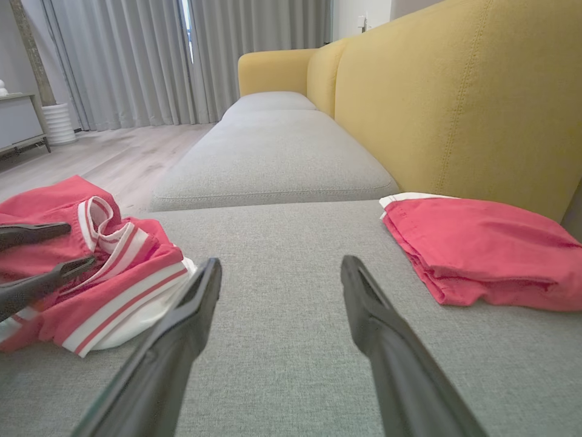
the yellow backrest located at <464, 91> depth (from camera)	51.2 centimeters.
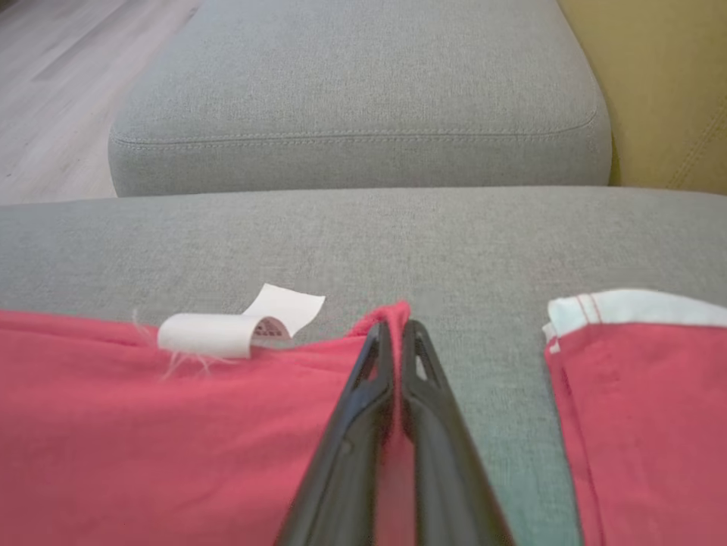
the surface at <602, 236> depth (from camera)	20.9 centimeters.
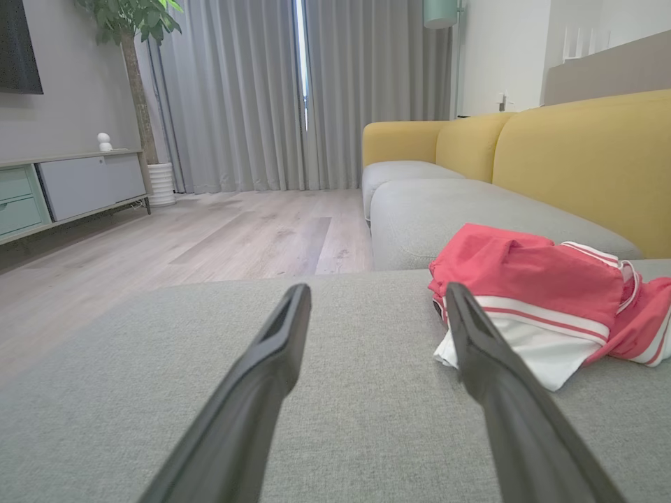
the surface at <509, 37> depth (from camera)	201.8 centimeters.
